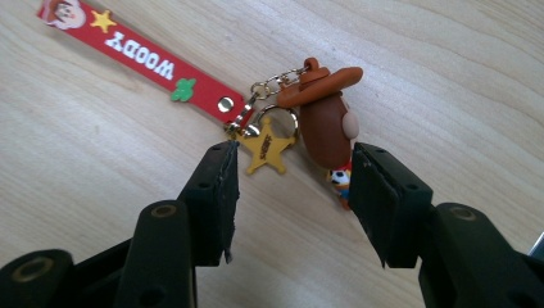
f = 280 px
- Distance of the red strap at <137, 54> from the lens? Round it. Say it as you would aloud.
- Thirteen centimetres.
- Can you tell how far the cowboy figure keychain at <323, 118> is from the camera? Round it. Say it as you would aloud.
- Twelve centimetres.
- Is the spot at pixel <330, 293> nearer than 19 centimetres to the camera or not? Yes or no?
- Yes.
